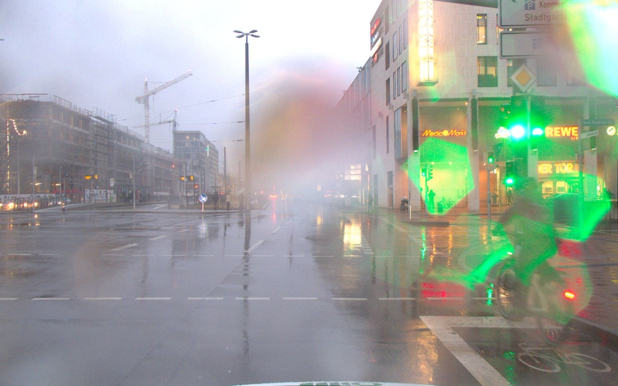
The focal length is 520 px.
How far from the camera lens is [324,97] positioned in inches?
2198

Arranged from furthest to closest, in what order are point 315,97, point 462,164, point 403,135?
1. point 315,97
2. point 462,164
3. point 403,135

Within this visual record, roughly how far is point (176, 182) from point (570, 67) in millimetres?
32011

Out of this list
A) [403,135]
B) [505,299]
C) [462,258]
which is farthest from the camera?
[403,135]

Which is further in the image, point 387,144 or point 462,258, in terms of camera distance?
point 387,144

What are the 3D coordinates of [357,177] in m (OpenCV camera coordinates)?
(4.68, -1.34, 56.40)

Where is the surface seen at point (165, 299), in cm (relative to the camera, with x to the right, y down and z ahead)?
(-213, 150, 745)

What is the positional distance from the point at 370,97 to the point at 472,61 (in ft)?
178

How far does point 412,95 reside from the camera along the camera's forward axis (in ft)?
147

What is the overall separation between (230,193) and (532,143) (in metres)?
26.6

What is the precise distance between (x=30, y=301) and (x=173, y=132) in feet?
104

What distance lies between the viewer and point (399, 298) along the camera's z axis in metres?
7.61

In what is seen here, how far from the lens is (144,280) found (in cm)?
879

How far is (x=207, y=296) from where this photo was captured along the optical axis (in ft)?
25.0

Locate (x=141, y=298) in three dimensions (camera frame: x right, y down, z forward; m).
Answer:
(-2.45, 1.46, 7.36)

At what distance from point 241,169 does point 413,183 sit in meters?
15.2

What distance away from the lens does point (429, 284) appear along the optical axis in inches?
336

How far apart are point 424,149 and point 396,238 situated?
8.81 meters

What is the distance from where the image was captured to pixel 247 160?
1773 inches

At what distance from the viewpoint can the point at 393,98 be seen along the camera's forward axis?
50.8 metres

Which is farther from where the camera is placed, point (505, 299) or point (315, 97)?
point (315, 97)

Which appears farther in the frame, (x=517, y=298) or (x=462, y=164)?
(x=462, y=164)

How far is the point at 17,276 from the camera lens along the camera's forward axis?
9.20 metres
